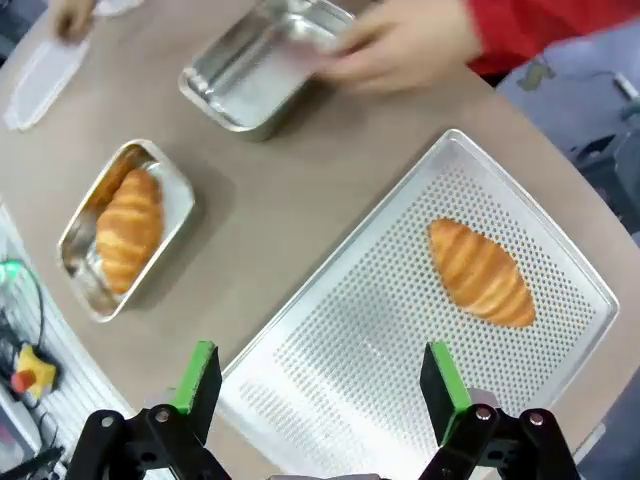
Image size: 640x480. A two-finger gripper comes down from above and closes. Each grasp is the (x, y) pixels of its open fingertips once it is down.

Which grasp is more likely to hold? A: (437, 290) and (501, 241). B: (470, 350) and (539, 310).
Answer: A

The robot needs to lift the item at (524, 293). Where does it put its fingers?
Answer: [[443, 301], [512, 253]]

